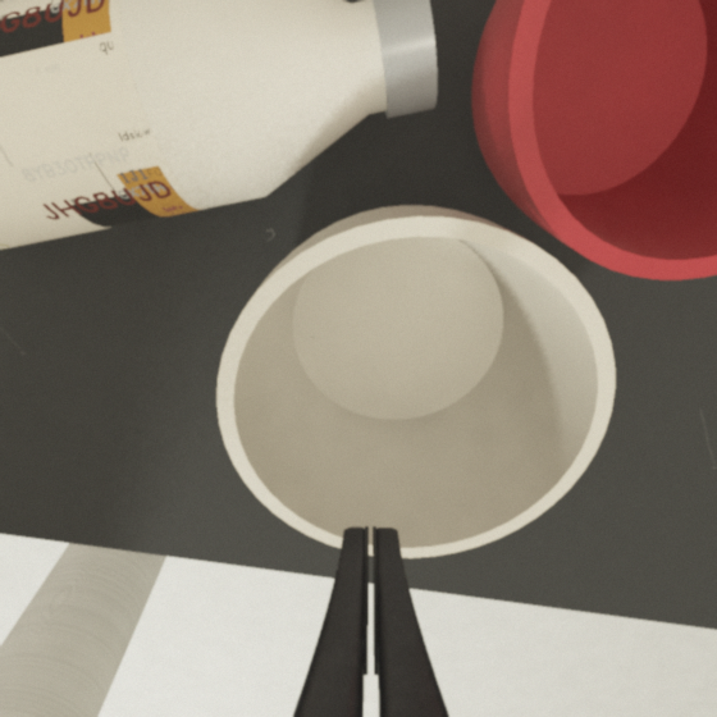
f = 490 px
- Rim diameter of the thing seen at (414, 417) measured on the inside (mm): 103
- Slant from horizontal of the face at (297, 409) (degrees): 78
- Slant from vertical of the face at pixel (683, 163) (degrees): 10
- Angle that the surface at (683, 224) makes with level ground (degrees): 87
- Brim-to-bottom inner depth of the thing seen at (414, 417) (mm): 63
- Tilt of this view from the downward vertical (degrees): 26
